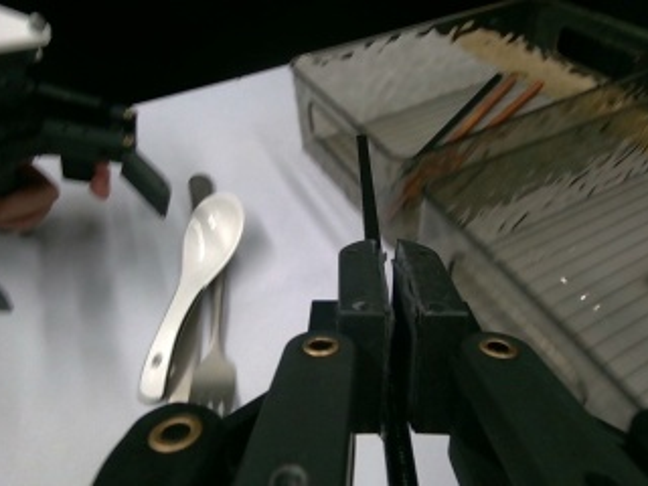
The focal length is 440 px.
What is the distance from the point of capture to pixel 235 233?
28.7 cm

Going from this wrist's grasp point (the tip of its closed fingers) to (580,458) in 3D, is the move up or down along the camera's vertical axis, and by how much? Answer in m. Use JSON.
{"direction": "down", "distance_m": 0.017}

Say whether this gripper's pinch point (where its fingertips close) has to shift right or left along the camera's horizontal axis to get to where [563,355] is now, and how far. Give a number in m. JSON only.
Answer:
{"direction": "right", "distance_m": 0.080}

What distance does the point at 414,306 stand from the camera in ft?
0.25

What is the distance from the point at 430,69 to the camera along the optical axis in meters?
0.40

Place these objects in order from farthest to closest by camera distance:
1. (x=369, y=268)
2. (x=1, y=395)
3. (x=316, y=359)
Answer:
(x=1, y=395)
(x=369, y=268)
(x=316, y=359)

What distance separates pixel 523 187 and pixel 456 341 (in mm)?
228

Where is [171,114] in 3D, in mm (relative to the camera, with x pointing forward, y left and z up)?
(447, 153, 129)

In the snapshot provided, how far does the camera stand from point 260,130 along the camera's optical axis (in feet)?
1.36

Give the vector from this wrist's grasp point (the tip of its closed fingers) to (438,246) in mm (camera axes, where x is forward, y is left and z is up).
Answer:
(114, -46, 5)

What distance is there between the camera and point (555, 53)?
41.0 cm

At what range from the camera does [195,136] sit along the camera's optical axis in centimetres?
41.8

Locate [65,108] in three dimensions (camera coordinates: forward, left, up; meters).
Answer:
(0.262, 0.151, 0.079)

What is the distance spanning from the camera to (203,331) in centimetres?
26.3

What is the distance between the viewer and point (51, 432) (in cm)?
23.3

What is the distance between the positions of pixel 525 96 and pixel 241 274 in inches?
12.29

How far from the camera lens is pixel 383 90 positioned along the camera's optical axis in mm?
394

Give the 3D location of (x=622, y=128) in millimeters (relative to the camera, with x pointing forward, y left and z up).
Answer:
(277, -194, 74)

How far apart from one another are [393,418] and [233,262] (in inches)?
9.19

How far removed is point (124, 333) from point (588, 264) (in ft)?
0.96

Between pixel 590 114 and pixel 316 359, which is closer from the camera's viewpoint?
pixel 316 359

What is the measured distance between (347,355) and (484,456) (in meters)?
0.02

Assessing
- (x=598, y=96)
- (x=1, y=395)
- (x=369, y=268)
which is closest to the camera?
(x=369, y=268)

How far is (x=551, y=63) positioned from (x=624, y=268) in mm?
241

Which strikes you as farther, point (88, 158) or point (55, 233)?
point (55, 233)

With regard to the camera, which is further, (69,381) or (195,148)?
(195,148)

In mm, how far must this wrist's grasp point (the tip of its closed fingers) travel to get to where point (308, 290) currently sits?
172
